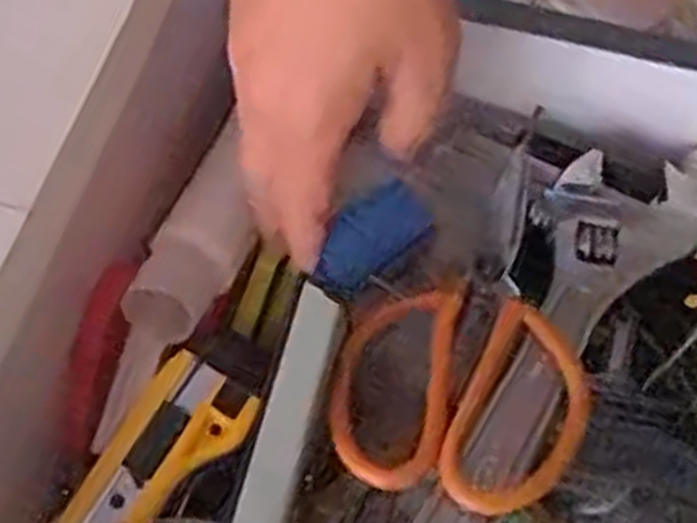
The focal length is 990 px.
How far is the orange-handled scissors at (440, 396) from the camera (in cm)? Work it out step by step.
Opposite edges: (327, 396), (593, 398)
Physical size across the line of sight ~ 10.2 cm
Size in the image = sqrt((593 - 327)**2 + (398 - 396)**2) = 266 px
Depth = focal length * physical size / size in the image = 990 * 10.2 / 266 = 38.0 cm
